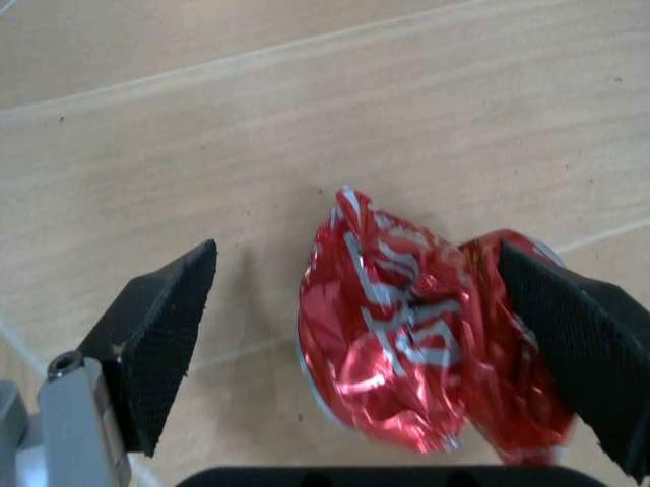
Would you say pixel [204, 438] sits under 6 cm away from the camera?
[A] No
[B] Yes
[A] No
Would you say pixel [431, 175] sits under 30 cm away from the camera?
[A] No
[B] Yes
[B] Yes
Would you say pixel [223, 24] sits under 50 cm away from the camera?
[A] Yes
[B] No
[A] Yes
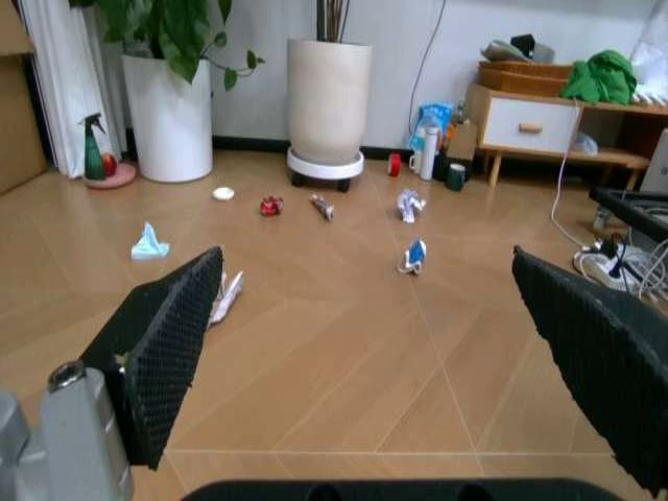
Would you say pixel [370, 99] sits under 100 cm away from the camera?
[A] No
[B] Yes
[A] No
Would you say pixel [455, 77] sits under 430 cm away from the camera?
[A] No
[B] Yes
[B] Yes
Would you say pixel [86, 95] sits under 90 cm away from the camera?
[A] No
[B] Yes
[A] No
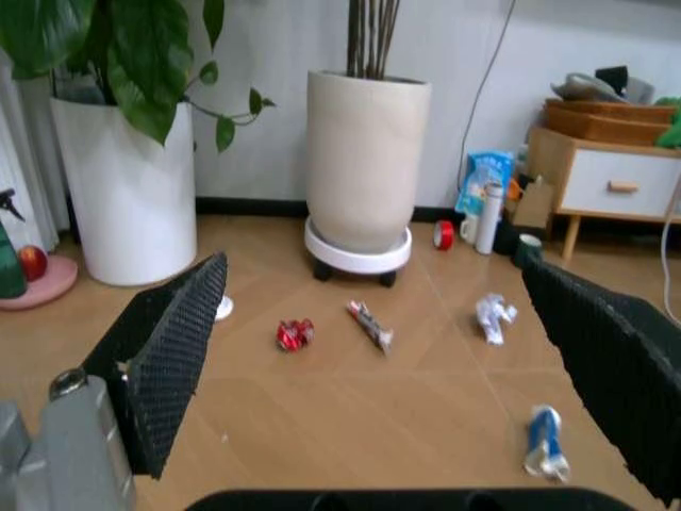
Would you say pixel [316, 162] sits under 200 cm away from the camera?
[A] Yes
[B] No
[A] Yes
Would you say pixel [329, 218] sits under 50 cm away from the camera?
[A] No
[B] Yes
[A] No
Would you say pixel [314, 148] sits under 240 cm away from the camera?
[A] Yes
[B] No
[A] Yes
